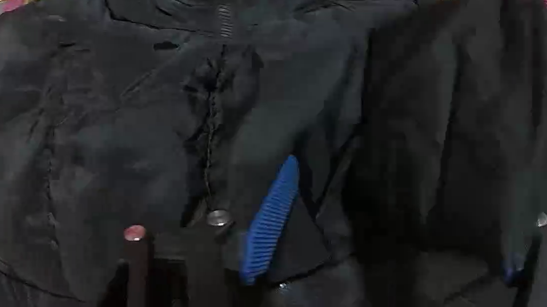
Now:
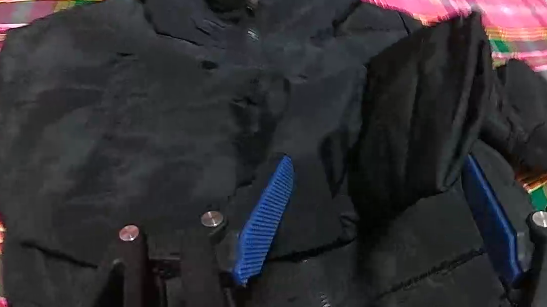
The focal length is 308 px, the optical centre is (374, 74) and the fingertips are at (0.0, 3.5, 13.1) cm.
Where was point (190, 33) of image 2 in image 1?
[150, 16]
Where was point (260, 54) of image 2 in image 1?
[233, 33]
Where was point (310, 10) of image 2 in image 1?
out of view
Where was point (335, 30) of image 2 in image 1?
out of view
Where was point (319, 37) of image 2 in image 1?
[305, 8]
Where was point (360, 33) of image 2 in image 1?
[356, 2]
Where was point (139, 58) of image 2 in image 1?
[85, 48]
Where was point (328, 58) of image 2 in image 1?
[315, 32]
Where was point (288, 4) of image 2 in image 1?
out of view
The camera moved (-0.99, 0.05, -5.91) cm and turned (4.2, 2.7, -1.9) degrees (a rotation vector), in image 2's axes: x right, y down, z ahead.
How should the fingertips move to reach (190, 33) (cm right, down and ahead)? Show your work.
In image 1: (150, 16)
Lens distortion: too large to triangulate
Estimated depth ≈ 23.3 cm
Right of the camera ≈ -16.1 cm
Down from the camera ≈ -3.6 cm
Offset = (right, down, depth) - fingertips = (-16.1, -3.6, 23.3) - (0.0, 3.5, 13.1) = (-16.1, -7.1, 10.2) cm
Would the fingertips close on that exact spot? no
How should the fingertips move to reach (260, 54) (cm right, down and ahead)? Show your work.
In image 1: (233, 33)
Lens distortion: too large to triangulate
Estimated depth ≈ 25.8 cm
Right of the camera ≈ -10.0 cm
Down from the camera ≈ -1.7 cm
Offset = (right, down, depth) - fingertips = (-10.0, -1.7, 25.8) - (0.0, 3.5, 13.1) = (-10.0, -5.2, 12.7) cm
Would the fingertips close on that exact spot? no
